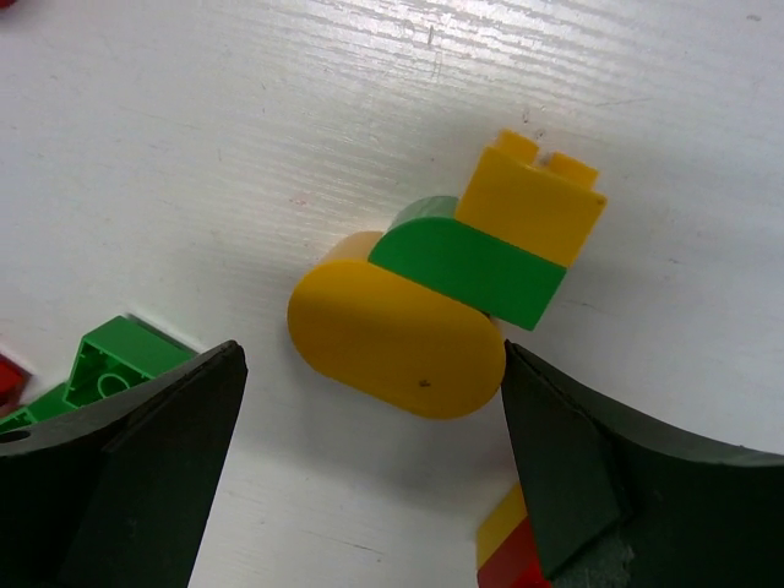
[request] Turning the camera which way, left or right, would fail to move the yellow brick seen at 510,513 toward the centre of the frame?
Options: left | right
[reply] left
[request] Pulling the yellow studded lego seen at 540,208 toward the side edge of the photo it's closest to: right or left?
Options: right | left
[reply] right
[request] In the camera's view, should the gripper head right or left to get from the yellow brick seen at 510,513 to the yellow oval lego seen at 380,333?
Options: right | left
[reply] left
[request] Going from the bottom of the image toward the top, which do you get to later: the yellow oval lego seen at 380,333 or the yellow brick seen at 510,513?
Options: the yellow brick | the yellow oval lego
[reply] the yellow oval lego
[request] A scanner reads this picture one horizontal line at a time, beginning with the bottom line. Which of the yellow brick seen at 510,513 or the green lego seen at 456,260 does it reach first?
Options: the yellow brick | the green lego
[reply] the yellow brick
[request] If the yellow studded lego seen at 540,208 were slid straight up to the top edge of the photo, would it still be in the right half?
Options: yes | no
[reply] yes
